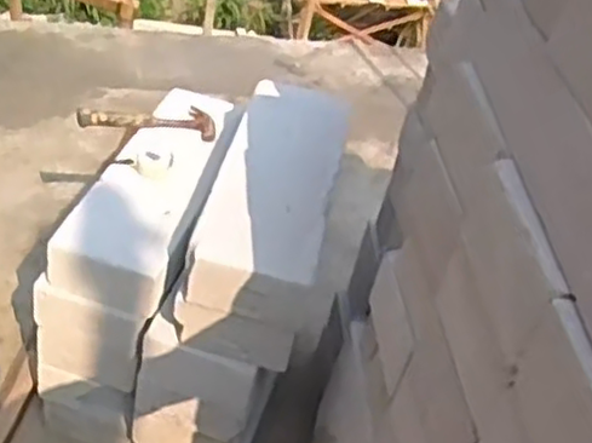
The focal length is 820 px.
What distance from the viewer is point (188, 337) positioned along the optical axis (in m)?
1.36

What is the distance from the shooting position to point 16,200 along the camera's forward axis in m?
2.19

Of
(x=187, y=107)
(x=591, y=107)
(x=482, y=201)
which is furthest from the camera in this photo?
(x=187, y=107)

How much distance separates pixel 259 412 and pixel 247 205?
0.50 meters

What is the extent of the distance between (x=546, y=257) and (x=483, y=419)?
0.579 ft

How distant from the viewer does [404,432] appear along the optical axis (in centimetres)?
102.4

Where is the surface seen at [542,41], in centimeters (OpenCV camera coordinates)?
(22.5, -16.5, 80.4)

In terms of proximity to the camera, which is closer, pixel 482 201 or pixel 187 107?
pixel 482 201

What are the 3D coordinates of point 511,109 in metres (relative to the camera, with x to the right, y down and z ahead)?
(0.212, -0.110, 0.861)

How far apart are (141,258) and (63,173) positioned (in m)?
1.21

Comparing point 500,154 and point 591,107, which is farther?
point 500,154

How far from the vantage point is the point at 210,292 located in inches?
50.68

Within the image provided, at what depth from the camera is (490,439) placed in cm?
76.2

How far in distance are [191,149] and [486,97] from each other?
0.85 metres

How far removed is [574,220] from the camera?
0.70 m

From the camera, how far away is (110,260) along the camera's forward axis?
1335 millimetres

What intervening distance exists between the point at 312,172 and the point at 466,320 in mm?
666

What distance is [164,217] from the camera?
4.893 ft

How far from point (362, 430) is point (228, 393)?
0.952ft

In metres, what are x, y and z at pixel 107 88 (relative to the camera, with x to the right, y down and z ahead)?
(-0.669, -0.470, 2.876)

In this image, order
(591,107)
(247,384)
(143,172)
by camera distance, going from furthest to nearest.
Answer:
(143,172) → (247,384) → (591,107)

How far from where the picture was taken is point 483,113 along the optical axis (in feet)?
3.04

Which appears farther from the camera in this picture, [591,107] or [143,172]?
[143,172]
